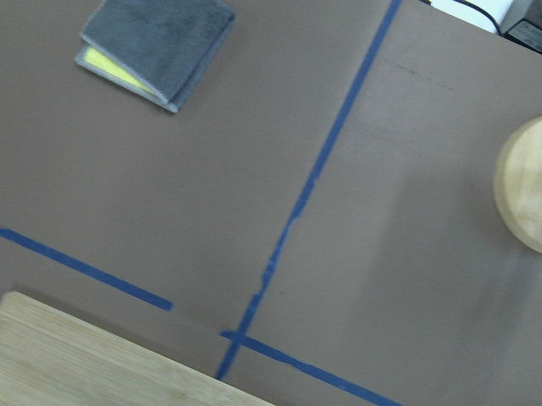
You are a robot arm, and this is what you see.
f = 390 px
Distance of the spot at (384, 313) relative to the spot at (490, 378)?
a: 0.12 meters
b: 0.06 meters
c: 0.03 meters
d: 0.01 meters
=> a
Depth reading at the spot at (46, 107)?
a: 0.40 meters
b: 0.70 meters
=> a
What depth would a depth sensor at the camera report for the spot at (166, 193)?
a: 0.18 meters
b: 0.08 meters
c: 0.40 meters
d: 0.86 meters
=> c
Depth of the spot at (179, 189) from the viewer?
a: 0.40 meters
b: 0.23 meters
c: 0.69 meters
=> a
From the camera, how far is the spot at (152, 227)?
a: 0.39 meters
b: 0.21 meters
=> a
Could you work out the distance between the spot at (46, 107) and the spot at (85, 304)?
a: 0.09 meters
b: 0.20 meters
=> b
Determine whether the spot at (85, 304) is located at a distance greater than 0.2 meters from the camera.
a: No
b: Yes
=> b
distance camera the spot at (384, 313)
a: 0.20 meters
b: 0.39 meters
c: 0.76 meters
=> b
